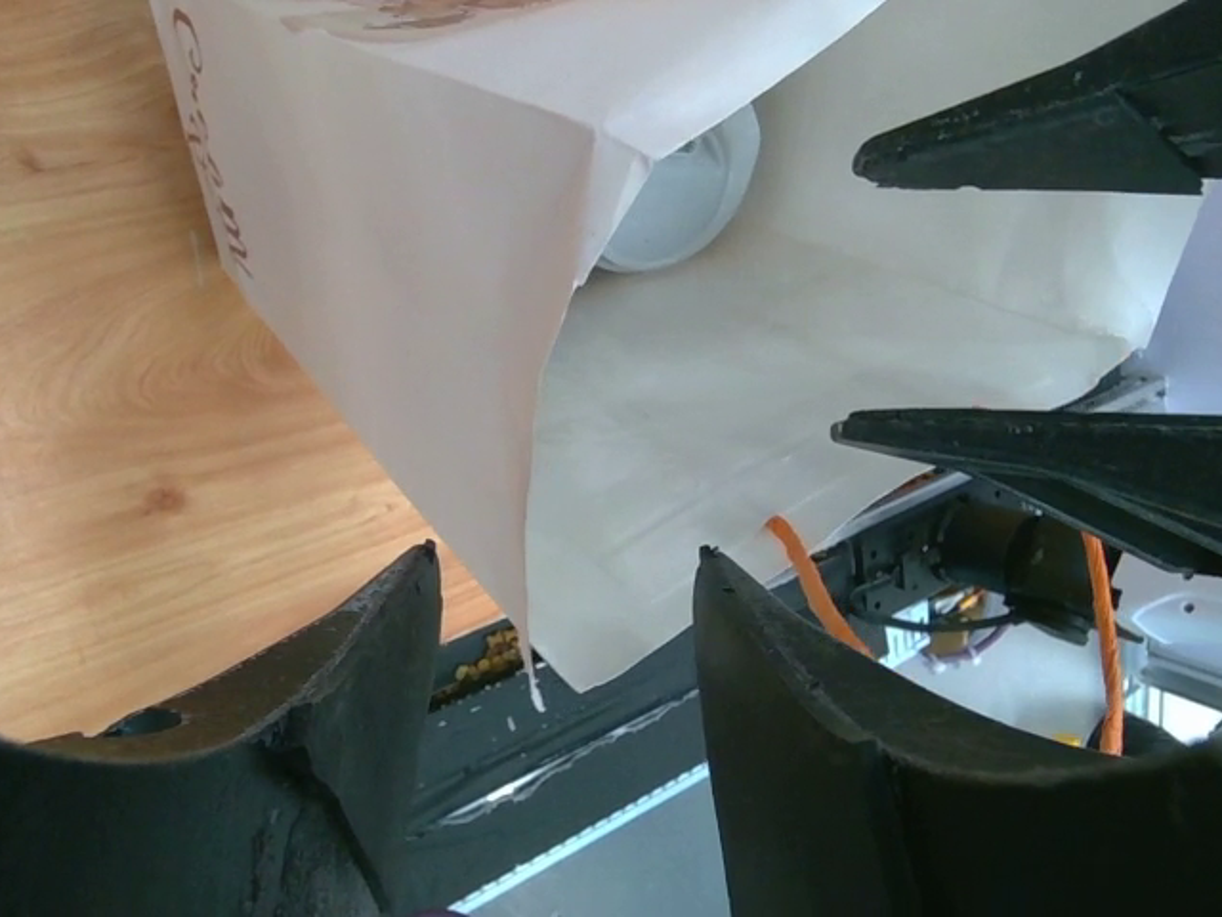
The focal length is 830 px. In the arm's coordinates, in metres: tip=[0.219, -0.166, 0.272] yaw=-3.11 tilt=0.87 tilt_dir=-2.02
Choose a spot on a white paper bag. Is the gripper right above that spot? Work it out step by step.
White paper bag: at (432, 134)
Going straight down, the gripper lands at: (288, 429)
Gap right in the image: about -0.021 m (measured parallel to the ground, though from here the point appears right of the landing spot)
Gap up in the image: about 0.074 m
Image right, in the arm's axes = (cos(yaw), sin(yaw)) = (cos(-3.11), sin(-3.11)) = (-1.000, -0.032)
Image up, in the arm's axes = (-sin(yaw), cos(yaw)) = (0.032, -1.000)
Move = gap right * image right + gap up * image up = -0.021 * (-1.000, -0.032) + 0.074 * (0.032, -1.000) = (0.023, -0.073) m
Goal = tip + move = (0.219, -0.166) + (0.023, -0.073) = (0.242, -0.239) m
Length of the move = sqrt(0.023^2 + (-0.073)^2) = 0.077 m
Lined up (within 0.02 m)? 0.077 >= 0.02, so no
